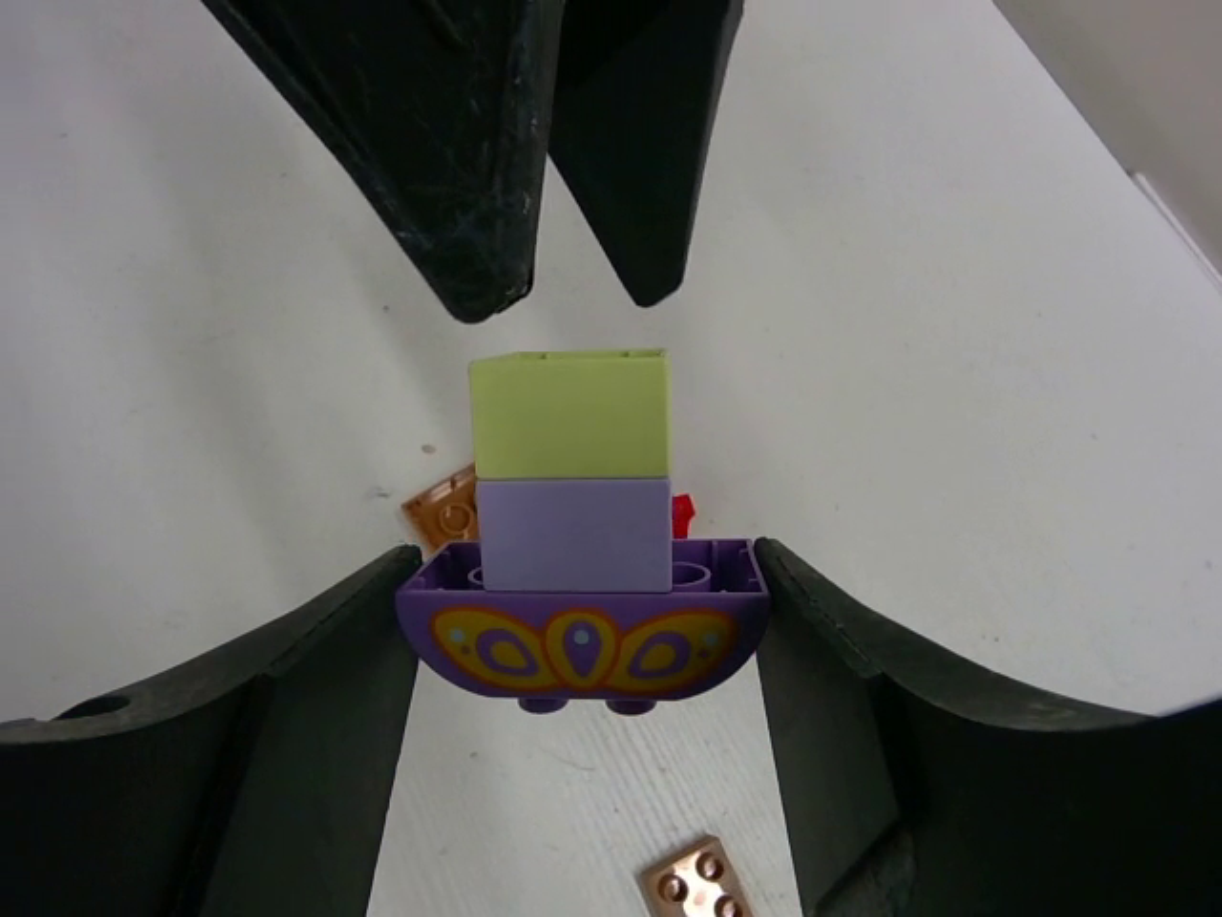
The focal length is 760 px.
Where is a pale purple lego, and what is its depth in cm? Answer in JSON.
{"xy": [554, 535], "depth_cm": 12.3}
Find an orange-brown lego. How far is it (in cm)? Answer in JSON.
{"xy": [694, 883], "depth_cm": 27.6}
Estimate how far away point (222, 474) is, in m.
0.296
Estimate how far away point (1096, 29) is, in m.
0.513
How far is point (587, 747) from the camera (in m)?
0.290
